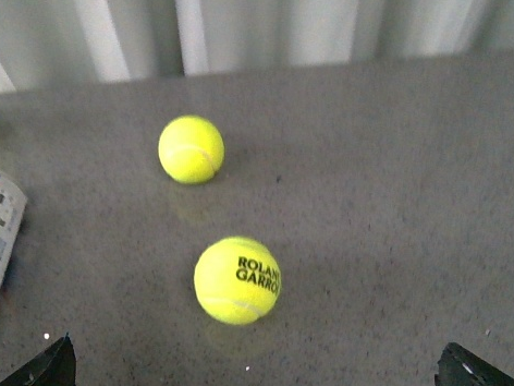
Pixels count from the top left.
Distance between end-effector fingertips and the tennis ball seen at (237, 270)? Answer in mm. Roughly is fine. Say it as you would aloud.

Two hundred twenty-one millimetres

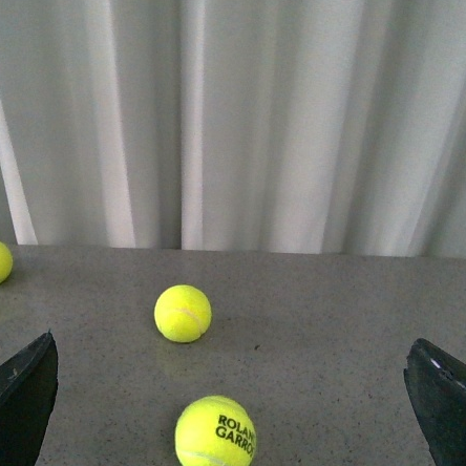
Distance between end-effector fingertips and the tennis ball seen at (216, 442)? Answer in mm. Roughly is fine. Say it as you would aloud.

Two hundred sixty-two millimetres

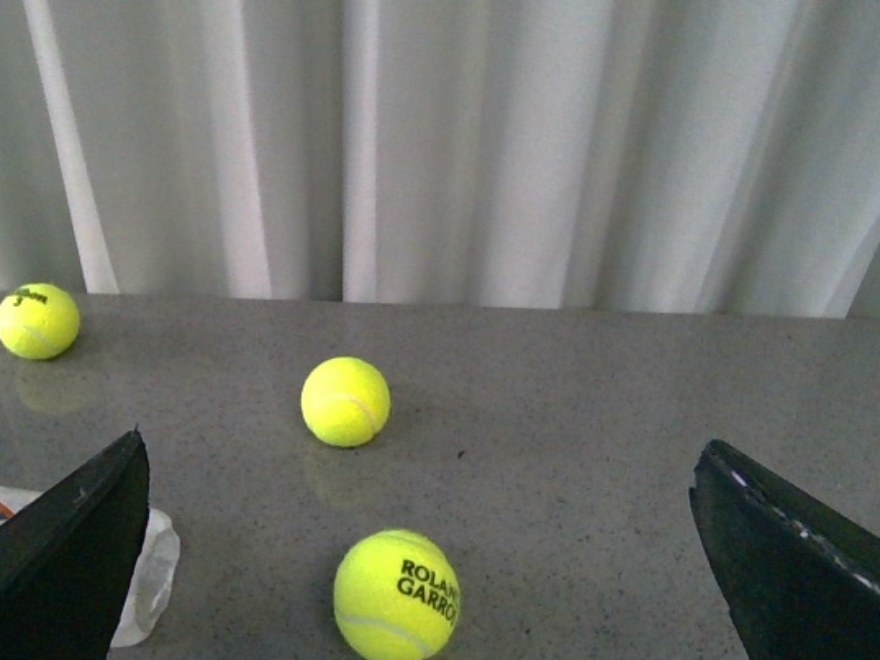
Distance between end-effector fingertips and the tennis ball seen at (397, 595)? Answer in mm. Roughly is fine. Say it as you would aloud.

Two hundred sixty-two millimetres

